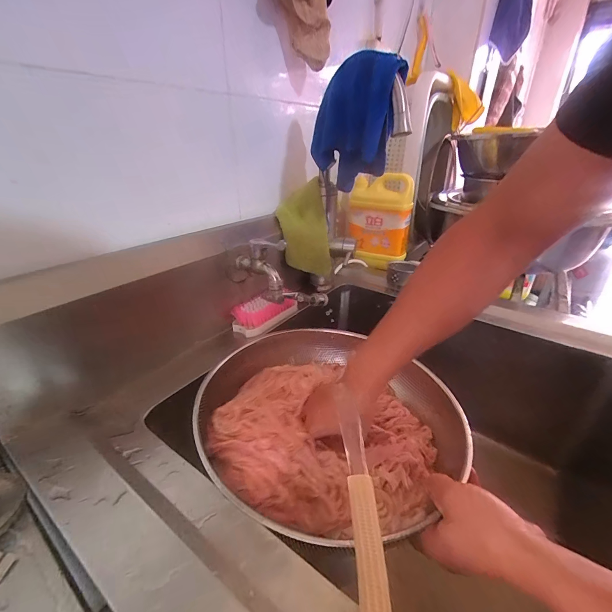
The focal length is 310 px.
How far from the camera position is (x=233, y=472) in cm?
33.9

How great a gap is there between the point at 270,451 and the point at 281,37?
58.0cm

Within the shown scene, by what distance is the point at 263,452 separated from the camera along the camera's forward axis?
0.349 meters

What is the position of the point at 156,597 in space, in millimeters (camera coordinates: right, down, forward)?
(-100, 196, 211)

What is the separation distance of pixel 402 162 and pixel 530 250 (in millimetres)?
573

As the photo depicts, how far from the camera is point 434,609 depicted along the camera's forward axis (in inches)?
17.73

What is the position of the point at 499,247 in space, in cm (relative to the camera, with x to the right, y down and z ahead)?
(19.7, -6.0, 32.1)

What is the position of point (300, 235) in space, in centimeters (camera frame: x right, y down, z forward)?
(-1.1, -13.4, 59.7)

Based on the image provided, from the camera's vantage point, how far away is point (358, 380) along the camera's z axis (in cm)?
38.2

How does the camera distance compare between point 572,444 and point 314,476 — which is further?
point 572,444

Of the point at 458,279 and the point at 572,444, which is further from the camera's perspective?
the point at 572,444

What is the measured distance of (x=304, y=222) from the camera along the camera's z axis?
59.6 centimetres

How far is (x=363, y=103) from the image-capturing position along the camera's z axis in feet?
1.490

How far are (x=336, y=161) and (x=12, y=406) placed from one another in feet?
1.812

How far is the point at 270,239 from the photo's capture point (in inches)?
22.14

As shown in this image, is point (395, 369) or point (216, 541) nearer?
point (216, 541)

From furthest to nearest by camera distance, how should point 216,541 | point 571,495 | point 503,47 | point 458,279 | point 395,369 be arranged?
point 503,47, point 571,495, point 395,369, point 458,279, point 216,541

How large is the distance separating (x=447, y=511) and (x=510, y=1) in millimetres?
1359

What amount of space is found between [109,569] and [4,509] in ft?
0.465

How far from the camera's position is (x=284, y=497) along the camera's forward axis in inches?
13.52

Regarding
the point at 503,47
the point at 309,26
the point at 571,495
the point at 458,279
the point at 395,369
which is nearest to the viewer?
the point at 458,279

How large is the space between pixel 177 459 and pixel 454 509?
0.868 feet

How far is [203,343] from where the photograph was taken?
1.630 feet
